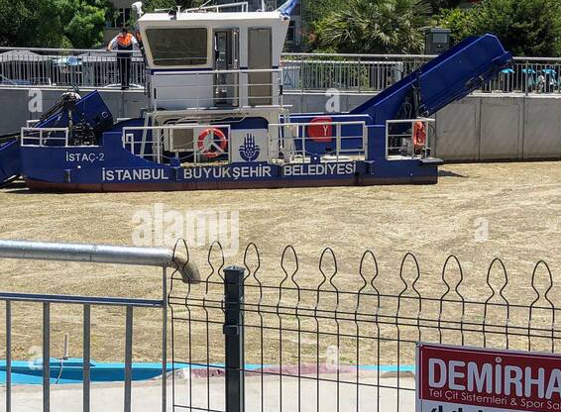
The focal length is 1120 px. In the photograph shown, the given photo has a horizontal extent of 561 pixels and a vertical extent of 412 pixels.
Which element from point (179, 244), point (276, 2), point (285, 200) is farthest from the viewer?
point (276, 2)

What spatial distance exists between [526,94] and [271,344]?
17.9 metres

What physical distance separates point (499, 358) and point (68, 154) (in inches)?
678

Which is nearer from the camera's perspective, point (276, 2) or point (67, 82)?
point (67, 82)

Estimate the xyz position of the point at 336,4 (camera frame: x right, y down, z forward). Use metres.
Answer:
(1.72, -6.32, 35.87)

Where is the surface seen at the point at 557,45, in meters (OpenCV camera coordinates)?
(7.83, -4.55, 32.95)

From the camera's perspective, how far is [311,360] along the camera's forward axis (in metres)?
8.33

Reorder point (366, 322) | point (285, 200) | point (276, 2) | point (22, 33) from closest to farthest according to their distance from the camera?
point (366, 322), point (285, 200), point (22, 33), point (276, 2)

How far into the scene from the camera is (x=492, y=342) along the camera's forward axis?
877cm

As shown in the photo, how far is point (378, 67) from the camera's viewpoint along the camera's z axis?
84.7 feet

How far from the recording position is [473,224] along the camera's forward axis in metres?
15.9

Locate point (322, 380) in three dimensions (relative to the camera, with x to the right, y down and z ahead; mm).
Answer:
(247, 1029, 6563)

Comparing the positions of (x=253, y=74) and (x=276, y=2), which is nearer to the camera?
(x=253, y=74)

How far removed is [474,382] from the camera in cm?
385

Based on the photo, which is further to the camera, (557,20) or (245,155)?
(557,20)

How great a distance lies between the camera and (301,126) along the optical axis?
69.0ft

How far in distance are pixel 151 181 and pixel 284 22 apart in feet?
12.7

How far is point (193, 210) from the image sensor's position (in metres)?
17.9

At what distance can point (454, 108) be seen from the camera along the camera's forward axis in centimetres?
2526

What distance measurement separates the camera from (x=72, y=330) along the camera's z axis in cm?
926

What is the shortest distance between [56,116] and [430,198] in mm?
7418

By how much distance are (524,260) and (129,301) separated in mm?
9388

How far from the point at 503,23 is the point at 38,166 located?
56.7ft
